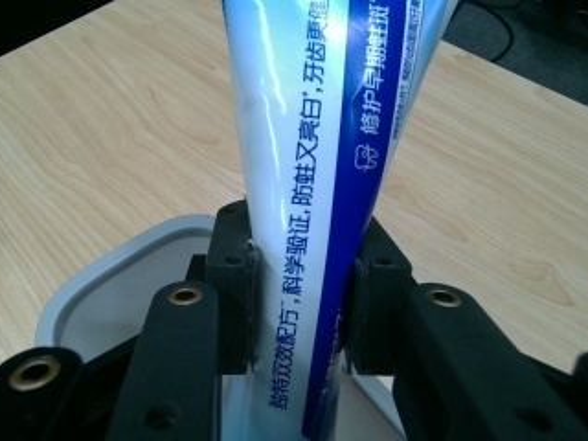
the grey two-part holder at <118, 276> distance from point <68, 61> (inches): 12.9
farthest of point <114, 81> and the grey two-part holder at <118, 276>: point <114, 81>
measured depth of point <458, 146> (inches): 12.5
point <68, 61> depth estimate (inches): 14.5
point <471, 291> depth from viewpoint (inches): 10.0
